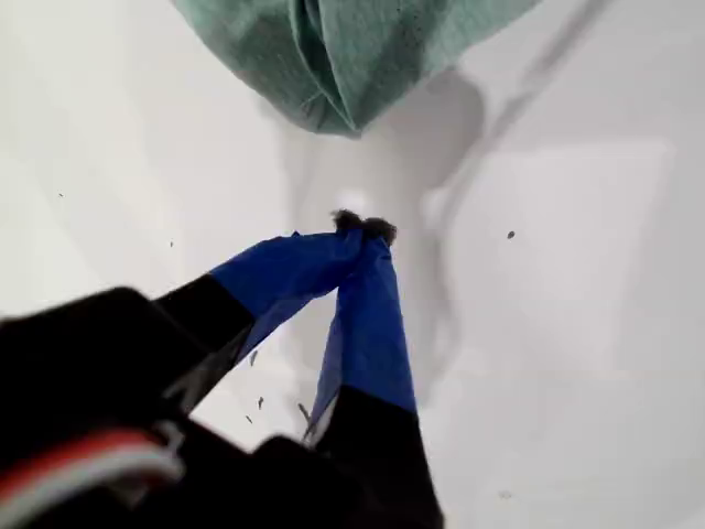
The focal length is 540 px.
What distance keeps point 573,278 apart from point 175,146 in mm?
161

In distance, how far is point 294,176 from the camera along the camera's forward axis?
0.211 m

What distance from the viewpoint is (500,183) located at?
0.183 m

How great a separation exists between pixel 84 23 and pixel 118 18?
1.5cm

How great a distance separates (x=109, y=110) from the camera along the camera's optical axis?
8.67 inches

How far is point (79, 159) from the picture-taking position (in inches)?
9.41

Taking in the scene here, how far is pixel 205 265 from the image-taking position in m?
0.257

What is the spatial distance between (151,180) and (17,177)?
7.4cm

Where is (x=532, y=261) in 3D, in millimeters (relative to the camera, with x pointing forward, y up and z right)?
(193, 1, 65)

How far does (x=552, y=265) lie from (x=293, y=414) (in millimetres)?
179

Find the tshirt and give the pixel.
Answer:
(340, 50)

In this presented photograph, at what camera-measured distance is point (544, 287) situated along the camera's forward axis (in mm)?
198

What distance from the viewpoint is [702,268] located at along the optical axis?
0.175 meters

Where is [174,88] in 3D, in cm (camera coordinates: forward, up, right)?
(20.6, 6.7, -6.6)

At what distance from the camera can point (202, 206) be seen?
234 mm

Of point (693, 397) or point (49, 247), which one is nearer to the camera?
point (693, 397)
